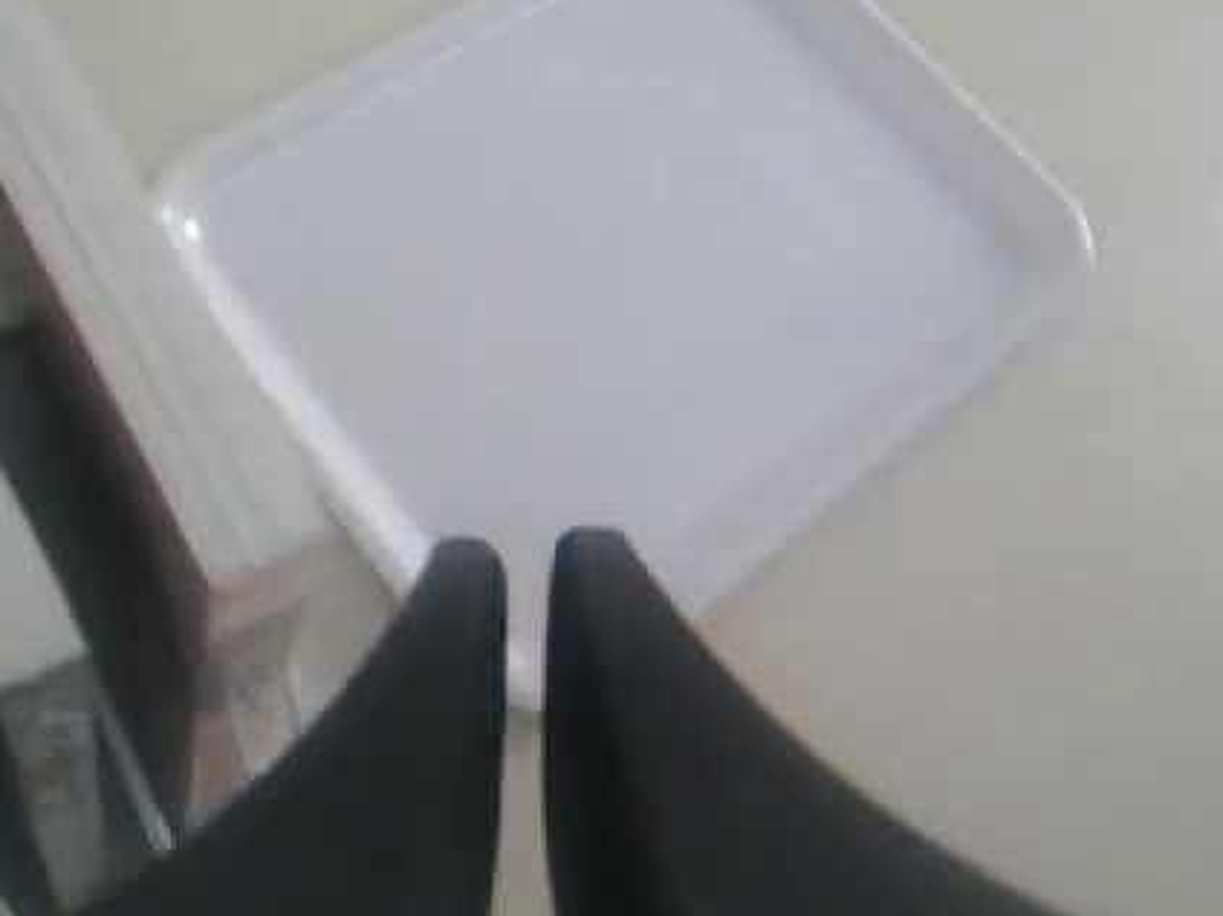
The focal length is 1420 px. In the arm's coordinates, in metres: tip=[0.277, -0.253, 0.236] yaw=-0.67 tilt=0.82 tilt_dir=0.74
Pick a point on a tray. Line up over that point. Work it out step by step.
Tray: at (620, 247)
Spot straight below the gripper: (346, 908)
Error right in the picture ≈ 0.073 m
Error up in the picture ≈ 0.191 m
Picture right, in the arm's axes = (cos(yaw), sin(yaw)) = (cos(-0.67), sin(-0.67)) = (0.784, -0.621)
Picture up, in the arm's axes = (-sin(yaw), cos(yaw)) = (0.621, 0.784)
Move = error right × picture right + error up × picture up = 0.073 × (0.784, -0.621) + 0.191 × (0.621, 0.784) = (0.176, 0.104) m
Goal = tip + move = (0.277, -0.253) + (0.176, 0.104) = (0.453, -0.149) m
Length of the move = √(0.176² + 0.104²) = 0.204 m
Lined up before the move (within 0.02 m)? 0.204 ≥ 0.02, so no
